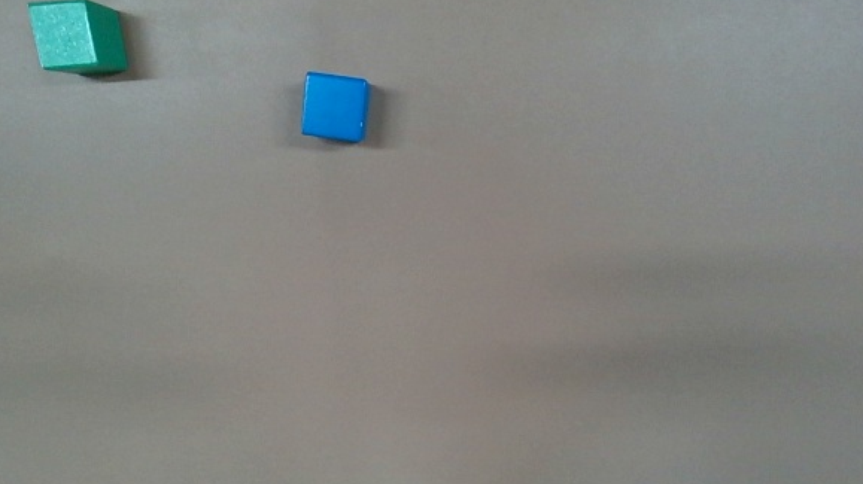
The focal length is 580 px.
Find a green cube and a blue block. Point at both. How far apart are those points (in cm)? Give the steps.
Green cube: pixel (76, 33), depth: about 46.2 cm
Blue block: pixel (334, 100), depth: about 47.3 cm
Gap across the image: about 21.4 cm
Depth gap = 47.3 - 46.2 = 1.1 cm
Straight-line distance = sqrt(gap across the image^2 + depth gap^2) = sqrt(21.4^2 + 1.1^2) = 21.4 cm
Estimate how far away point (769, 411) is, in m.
0.592
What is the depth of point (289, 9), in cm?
49.6
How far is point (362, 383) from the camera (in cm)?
60.1
